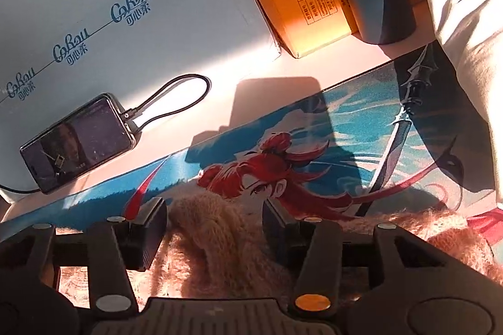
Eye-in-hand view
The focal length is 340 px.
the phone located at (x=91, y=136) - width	7.1 centimetres
